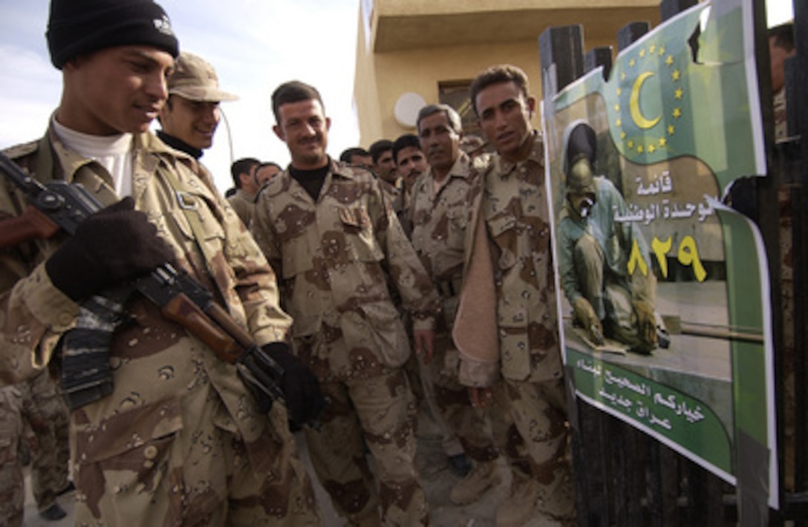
**Question:** is the military boot seen at (517, 502) thinner than 0.04m across
(Y/N)
**Answer:** N

**Question:** What distance is the military boot seen at (517, 502) from the camera at?
**Answer:** about 1.94m

**Question:** Estimate the true distance between the military boot seen at (517, 502) and the camouflage cap seen at (196, 80).
**Answer:** about 1.68m

